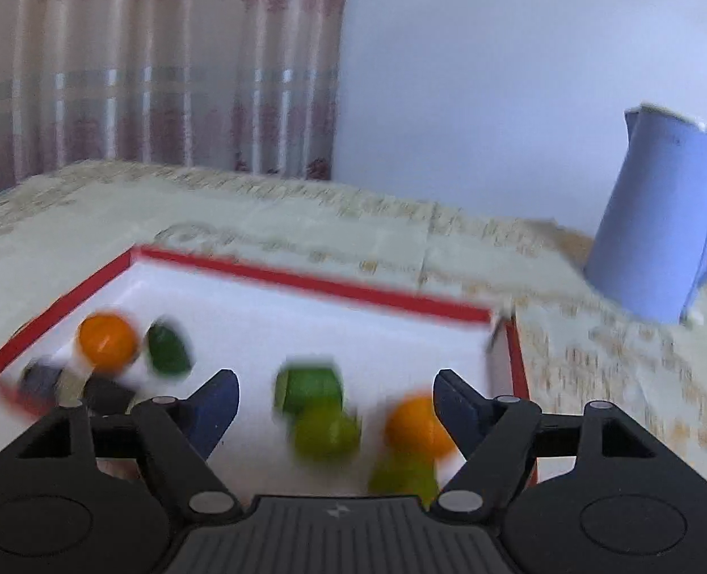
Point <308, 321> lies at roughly 0.324 m from the camera.
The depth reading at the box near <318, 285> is 0.322 m.
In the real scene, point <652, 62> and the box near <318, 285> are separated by 0.972 m, point to point.
